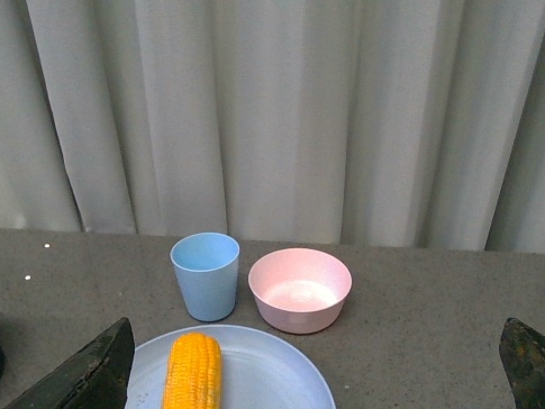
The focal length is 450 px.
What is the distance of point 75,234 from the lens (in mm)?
696

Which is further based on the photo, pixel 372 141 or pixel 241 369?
pixel 372 141

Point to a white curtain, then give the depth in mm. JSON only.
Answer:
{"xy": [271, 89], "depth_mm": 567}

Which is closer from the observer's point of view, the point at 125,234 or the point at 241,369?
the point at 241,369

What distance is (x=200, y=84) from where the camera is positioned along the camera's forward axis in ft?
1.853

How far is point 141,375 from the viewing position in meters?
0.429

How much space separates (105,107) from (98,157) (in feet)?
0.232

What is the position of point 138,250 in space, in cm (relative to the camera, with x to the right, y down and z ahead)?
(-19.5, 6.7, 65.1)

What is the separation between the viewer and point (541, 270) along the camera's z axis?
1.990 feet

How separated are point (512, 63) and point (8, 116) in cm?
64.2

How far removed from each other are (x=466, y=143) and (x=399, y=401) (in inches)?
14.15

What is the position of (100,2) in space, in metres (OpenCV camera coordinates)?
(-0.208, -0.244, 0.551)

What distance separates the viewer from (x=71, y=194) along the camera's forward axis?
26.64 inches

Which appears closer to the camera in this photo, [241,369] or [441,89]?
[241,369]

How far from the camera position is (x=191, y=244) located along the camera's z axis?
0.529 m

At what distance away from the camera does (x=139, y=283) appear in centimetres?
58.1

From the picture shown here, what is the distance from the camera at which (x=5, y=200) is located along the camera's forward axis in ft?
2.279
